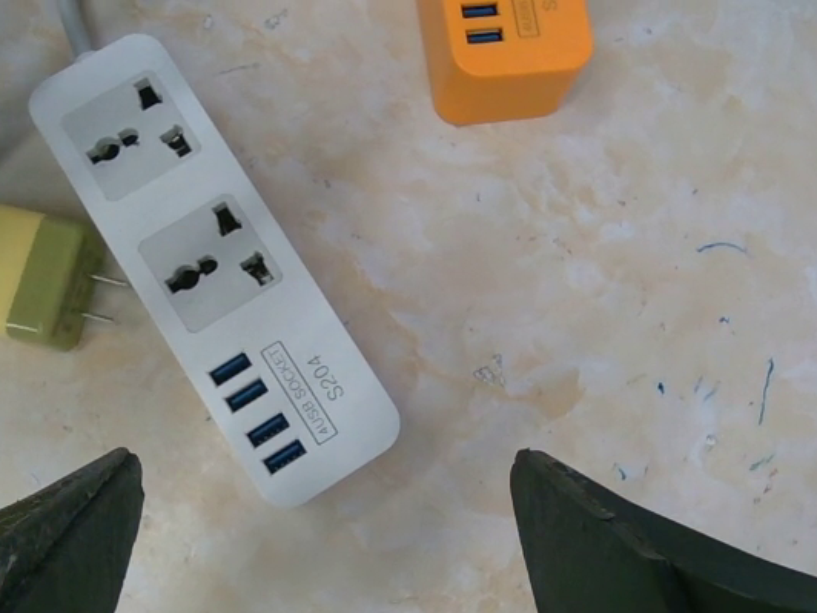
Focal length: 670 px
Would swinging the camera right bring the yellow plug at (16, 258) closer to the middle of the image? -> no
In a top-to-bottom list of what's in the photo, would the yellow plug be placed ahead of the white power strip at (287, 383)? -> yes
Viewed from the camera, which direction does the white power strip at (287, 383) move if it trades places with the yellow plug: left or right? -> left
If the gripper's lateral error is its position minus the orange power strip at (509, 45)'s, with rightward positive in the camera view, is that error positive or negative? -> negative
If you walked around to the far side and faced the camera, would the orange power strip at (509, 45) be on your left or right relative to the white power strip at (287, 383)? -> left
